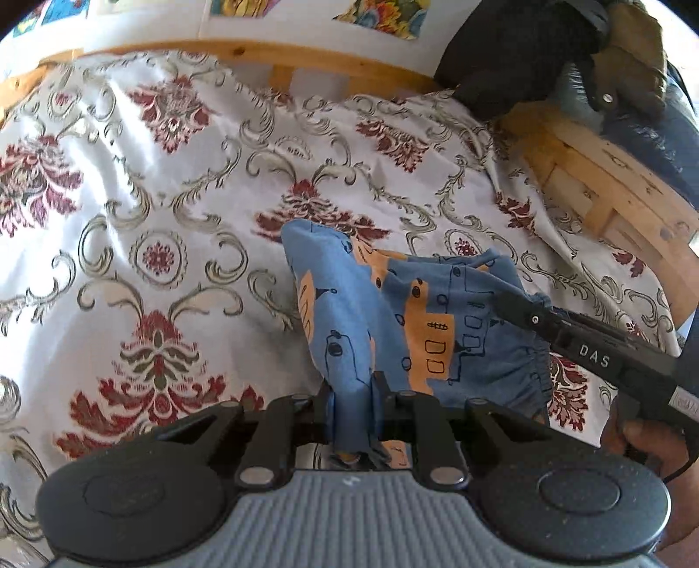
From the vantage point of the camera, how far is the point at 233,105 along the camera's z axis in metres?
0.438

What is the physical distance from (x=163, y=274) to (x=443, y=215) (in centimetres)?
40.5

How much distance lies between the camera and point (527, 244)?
0.454 meters

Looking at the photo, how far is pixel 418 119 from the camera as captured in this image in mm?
586

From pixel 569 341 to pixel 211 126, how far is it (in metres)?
0.477

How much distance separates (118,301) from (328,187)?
1.070 ft

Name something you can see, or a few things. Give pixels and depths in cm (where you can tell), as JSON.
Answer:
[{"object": "pants", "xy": [406, 315]}, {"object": "bedspread", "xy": [144, 197], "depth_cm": 32.4}]

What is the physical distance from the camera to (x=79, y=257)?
0.226m

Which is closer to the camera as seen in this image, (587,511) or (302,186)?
(587,511)

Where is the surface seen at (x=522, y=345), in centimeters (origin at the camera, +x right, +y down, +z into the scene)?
(12.7, 3.2, 21.9)

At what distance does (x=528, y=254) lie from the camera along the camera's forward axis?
0.446 metres

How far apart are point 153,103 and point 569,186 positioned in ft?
2.653

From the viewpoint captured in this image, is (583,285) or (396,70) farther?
(396,70)

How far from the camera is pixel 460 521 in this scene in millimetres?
46

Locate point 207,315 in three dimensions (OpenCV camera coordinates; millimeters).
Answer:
(-128, 11, 263)

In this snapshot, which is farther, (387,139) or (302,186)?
(387,139)

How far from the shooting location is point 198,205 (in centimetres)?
35.2

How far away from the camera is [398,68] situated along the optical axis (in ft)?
2.124
